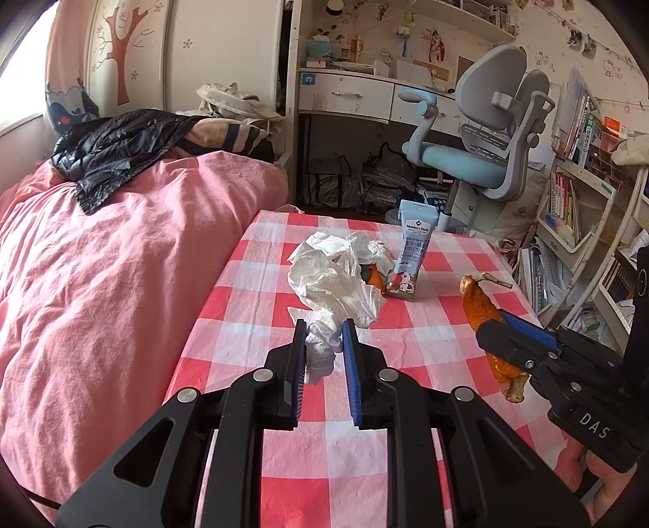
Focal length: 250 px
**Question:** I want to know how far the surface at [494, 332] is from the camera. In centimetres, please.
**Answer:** about 11.3 centimetres

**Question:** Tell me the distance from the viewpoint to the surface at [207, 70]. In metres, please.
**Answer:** about 0.785 metres

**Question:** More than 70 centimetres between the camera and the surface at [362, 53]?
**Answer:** yes

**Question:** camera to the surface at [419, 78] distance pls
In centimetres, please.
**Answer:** about 115.1 centimetres

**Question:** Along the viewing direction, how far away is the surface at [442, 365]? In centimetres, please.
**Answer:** about 24.4 centimetres

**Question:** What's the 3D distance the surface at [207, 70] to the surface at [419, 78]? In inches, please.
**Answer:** about 47.5 inches

